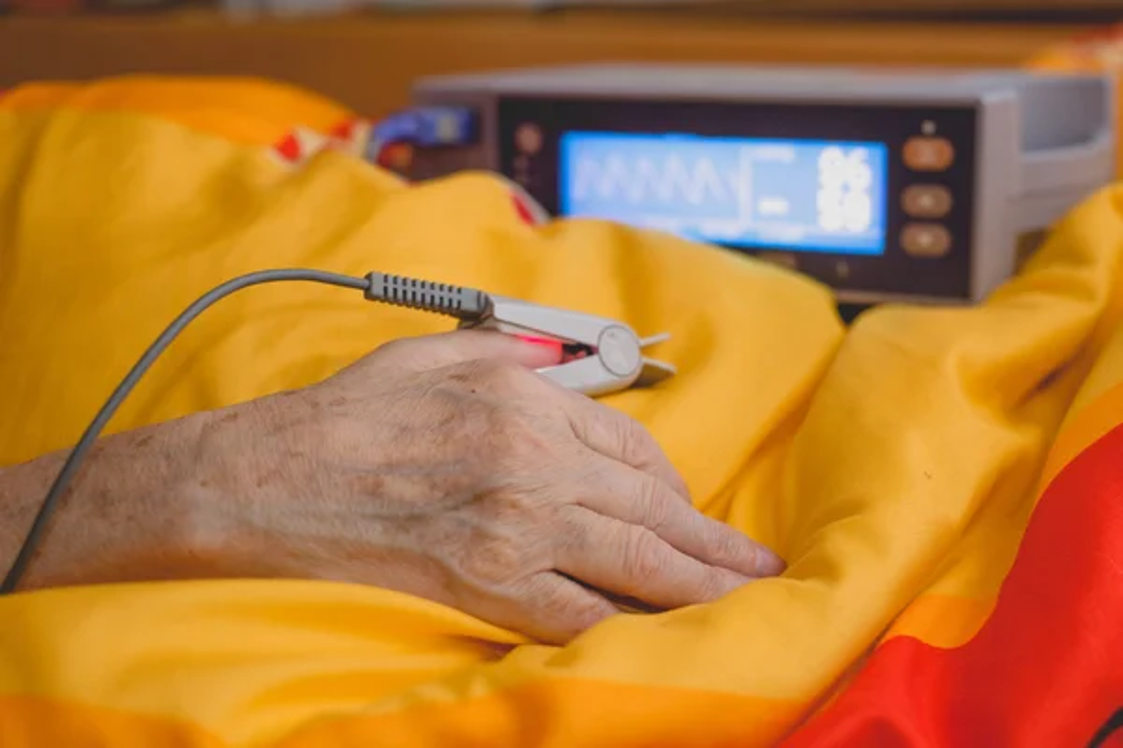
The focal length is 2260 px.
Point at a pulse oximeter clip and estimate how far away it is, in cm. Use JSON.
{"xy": [569, 330], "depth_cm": 63.7}
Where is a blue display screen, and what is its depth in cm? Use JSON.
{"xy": [730, 187], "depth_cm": 80.3}
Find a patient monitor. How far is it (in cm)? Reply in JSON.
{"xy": [802, 159], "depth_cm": 78.6}
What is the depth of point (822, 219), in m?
0.789
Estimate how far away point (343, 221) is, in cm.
69.1
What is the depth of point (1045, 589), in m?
0.545
